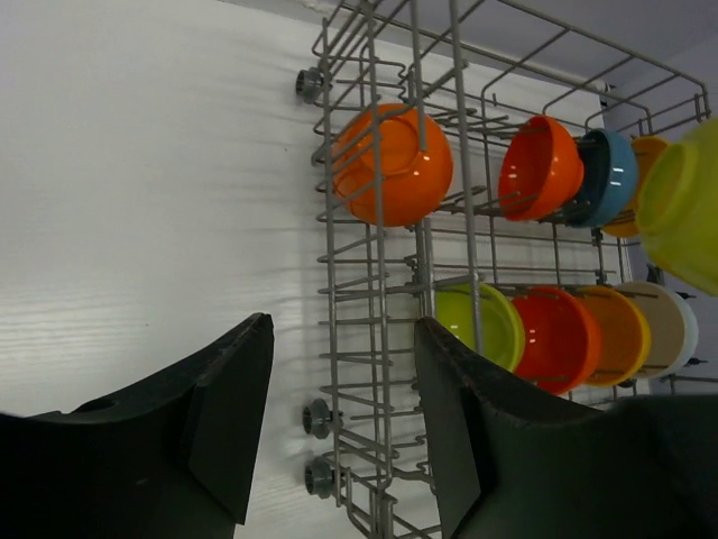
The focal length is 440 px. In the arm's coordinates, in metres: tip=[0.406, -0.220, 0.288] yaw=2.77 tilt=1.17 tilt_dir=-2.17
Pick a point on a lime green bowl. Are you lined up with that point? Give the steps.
Lime green bowl: pixel (505, 337)
Where the gripper would land if it went straight down: (213, 355)
Error right in the image ~ 0.235 m
Error up in the image ~ 0.016 m
Image right, in the arm's axes = (cos(yaw), sin(yaw)) = (cos(2.77), sin(2.77)) = (-0.932, 0.363)
Image up, in the arm's axes = (-sin(yaw), cos(yaw)) = (-0.363, -0.932)
Move = error right * image right + error up * image up = 0.235 * (-0.932, 0.363) + 0.016 * (-0.363, -0.932) = (-0.225, 0.070) m
Target = tip + move = (0.406, -0.220) + (-0.225, 0.070) = (0.181, -0.150) m
Distance to move = sqrt((-0.225)**2 + 0.070**2) = 0.236 m
Lined up (within 0.02 m)? 0.236 >= 0.02, so no
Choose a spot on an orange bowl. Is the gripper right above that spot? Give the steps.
Orange bowl: pixel (562, 353)
Where the gripper would land if it went straight down: (213, 355)
Error right in the image ~ 0.308 m
Error up in the image ~ 0.002 m
Image right, in the arm's axes = (cos(yaw), sin(yaw)) = (cos(2.77), sin(2.77)) = (-0.932, 0.363)
Image up, in the arm's axes = (-sin(yaw), cos(yaw)) = (-0.363, -0.932)
Move = error right * image right + error up * image up = 0.308 * (-0.932, 0.363) + 0.002 * (-0.363, -0.932) = (-0.288, 0.110) m
Target = tip + move = (0.406, -0.220) + (-0.288, 0.110) = (0.118, -0.110) m
Distance to move = sqrt((-0.288)**2 + 0.110**2) = 0.308 m
Lined up (within 0.02 m)? 0.308 >= 0.02, so no
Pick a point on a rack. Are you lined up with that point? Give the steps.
Rack: pixel (357, 420)
Where the gripper would land if it went straight down: (213, 355)
Error right in the image ~ 0.135 m
Error up in the image ~ -0.060 m
Image right, in the arm's axes = (cos(yaw), sin(yaw)) = (cos(2.77), sin(2.77)) = (-0.932, 0.363)
Image up, in the arm's axes = (-sin(yaw), cos(yaw)) = (-0.363, -0.932)
Move = error right * image right + error up * image up = 0.135 * (-0.932, 0.363) + (-0.060) * (-0.363, -0.932) = (-0.104, 0.105) m
Target = tip + move = (0.406, -0.220) + (-0.104, 0.105) = (0.302, -0.115) m
Distance to move = sqrt((-0.104)**2 + 0.105**2) = 0.148 m
Lined up (within 0.02 m)? 0.148 >= 0.02, so no
